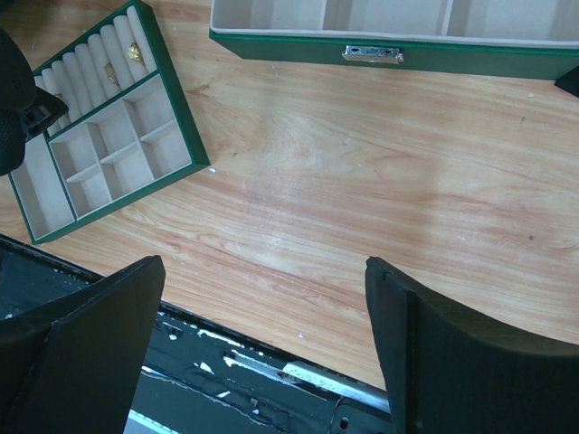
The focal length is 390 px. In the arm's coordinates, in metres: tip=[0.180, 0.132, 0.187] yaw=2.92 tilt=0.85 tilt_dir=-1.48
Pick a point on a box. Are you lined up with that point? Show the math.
Box: at (121, 146)
Where the gripper would land if lowered vertically: (343, 224)
Gap right in the image ~ -0.212 m
Gap up in the image ~ 0.069 m
Image right, in the arm's axes = (cos(yaw), sin(yaw)) = (cos(2.92), sin(2.92)) = (-0.976, 0.220)
Image up, in the arm's axes = (-sin(yaw), cos(yaw)) = (-0.220, -0.976)
Move = gap right * image right + gap up * image up = -0.212 * (-0.976, 0.220) + 0.069 * (-0.220, -0.976) = (0.192, -0.114) m
Goal = tip + move = (0.180, 0.132) + (0.192, -0.114) = (0.372, 0.018) m
Distance to move = sqrt(0.192**2 + (-0.114)**2) = 0.223 m
Lined up (within 0.02 m)? 0.223 >= 0.02, so no
